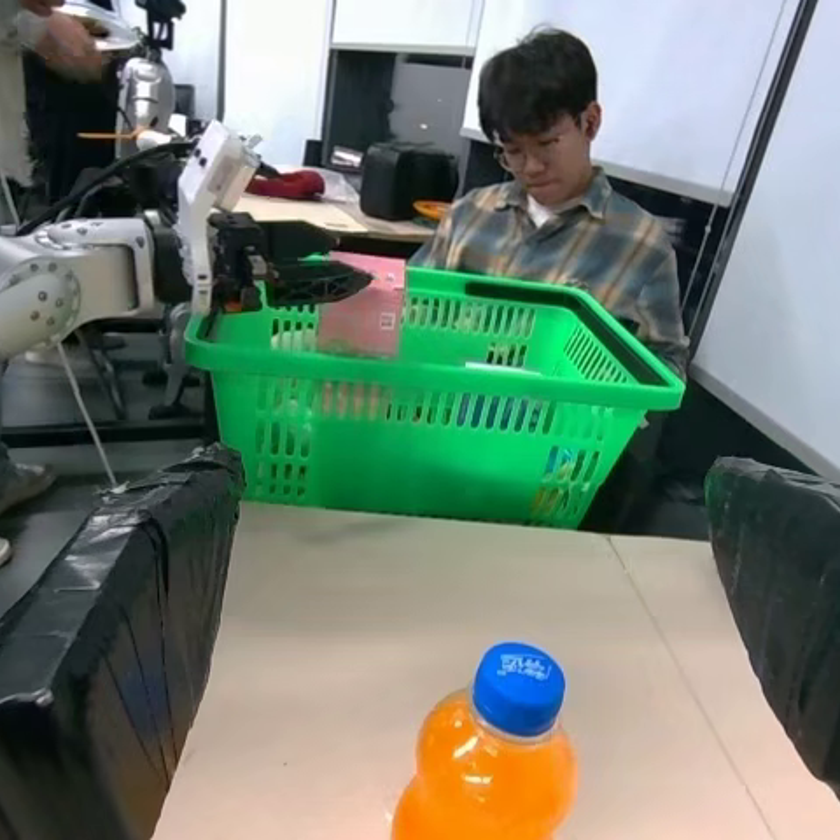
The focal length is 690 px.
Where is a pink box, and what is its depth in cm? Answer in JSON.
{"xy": [361, 324], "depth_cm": 54.2}
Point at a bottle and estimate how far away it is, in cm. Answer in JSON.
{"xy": [497, 765], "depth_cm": 22.9}
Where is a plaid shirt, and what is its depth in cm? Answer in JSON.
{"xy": [606, 245], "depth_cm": 119.1}
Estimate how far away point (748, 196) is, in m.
1.104
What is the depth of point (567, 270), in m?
1.207
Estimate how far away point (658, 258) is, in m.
1.142
